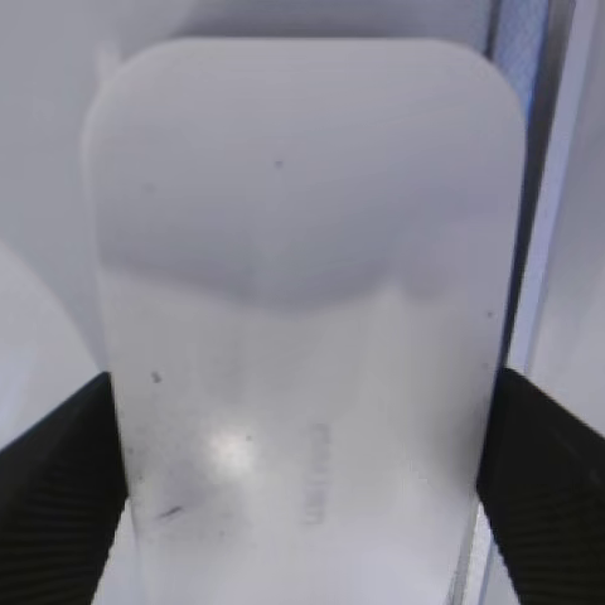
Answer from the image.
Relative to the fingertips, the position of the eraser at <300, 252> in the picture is higher.
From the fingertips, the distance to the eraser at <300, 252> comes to 4.0 cm.
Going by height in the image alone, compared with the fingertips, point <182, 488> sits lower.
